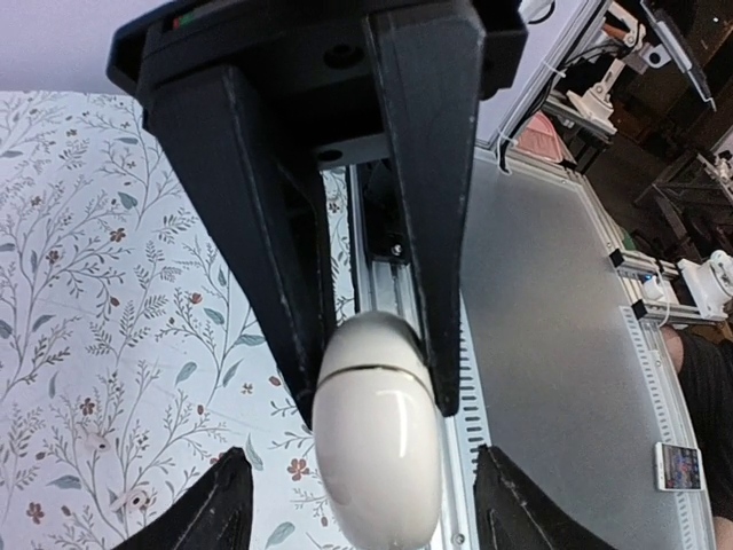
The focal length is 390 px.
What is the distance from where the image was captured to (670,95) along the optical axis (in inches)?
124.29

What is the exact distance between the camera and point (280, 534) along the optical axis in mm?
252

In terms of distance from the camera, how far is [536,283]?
51.3cm

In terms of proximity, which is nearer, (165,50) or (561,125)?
(165,50)

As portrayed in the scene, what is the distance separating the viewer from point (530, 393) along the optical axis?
403mm

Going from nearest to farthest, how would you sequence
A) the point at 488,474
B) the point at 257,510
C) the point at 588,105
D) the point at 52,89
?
1. the point at 488,474
2. the point at 257,510
3. the point at 52,89
4. the point at 588,105

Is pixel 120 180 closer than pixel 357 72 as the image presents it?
No

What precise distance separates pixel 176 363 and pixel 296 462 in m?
0.131

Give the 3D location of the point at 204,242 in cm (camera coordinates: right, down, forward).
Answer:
(-16.4, -2.8, 38.2)

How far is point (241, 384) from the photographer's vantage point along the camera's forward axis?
1.031 feet

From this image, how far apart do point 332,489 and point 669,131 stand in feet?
17.247

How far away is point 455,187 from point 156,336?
326 mm

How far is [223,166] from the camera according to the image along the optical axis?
0.221ft

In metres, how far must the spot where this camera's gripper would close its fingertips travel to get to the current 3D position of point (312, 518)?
0.231

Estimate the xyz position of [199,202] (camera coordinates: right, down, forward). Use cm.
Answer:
(-3.1, -1.3, 7.0)

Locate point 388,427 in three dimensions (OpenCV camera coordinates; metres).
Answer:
(0.004, 0.025, 0.059)

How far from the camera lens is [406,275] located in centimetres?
44.2

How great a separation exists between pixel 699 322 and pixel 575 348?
1.499 feet

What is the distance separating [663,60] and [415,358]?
818 mm

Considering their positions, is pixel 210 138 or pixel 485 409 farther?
pixel 485 409

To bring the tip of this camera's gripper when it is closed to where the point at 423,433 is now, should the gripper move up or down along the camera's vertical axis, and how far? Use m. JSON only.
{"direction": "up", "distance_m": 0.025}

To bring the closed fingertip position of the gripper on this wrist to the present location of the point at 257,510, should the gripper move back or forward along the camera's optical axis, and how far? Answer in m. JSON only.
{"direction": "forward", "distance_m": 0.164}

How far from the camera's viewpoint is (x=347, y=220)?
1.522 ft

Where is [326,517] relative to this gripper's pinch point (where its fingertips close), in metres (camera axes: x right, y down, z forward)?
(-0.029, 0.148, 0.178)

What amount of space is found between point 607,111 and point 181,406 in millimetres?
1327

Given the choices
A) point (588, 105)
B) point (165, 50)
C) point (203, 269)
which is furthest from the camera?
point (588, 105)

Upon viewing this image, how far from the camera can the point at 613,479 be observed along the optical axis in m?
0.366
